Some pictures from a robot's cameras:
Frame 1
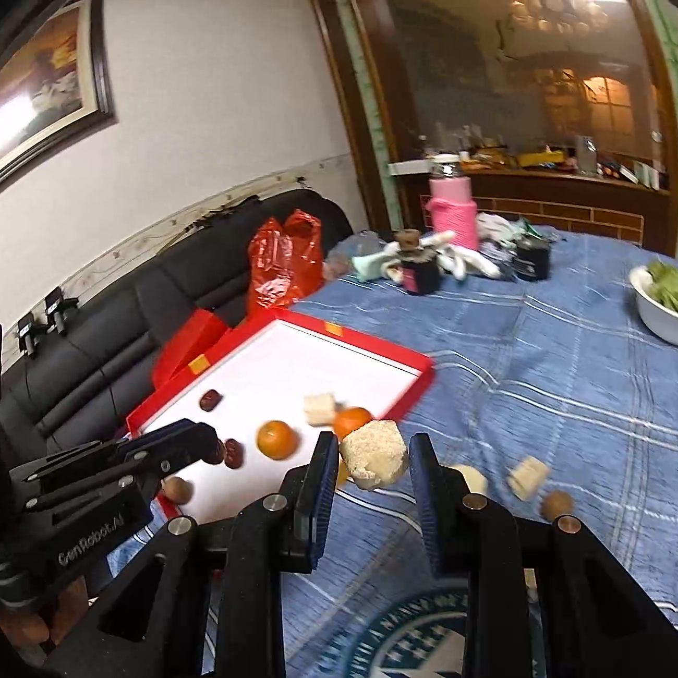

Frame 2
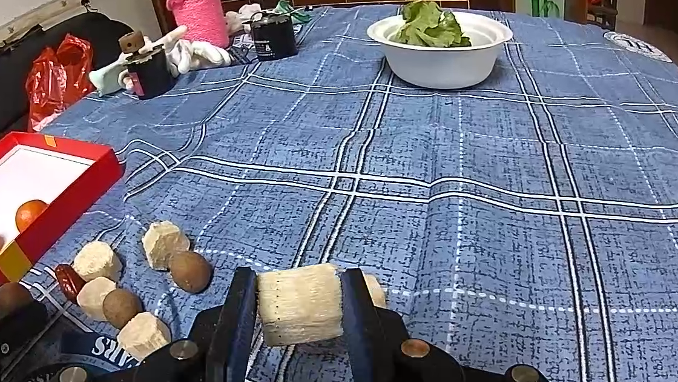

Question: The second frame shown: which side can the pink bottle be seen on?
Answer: left

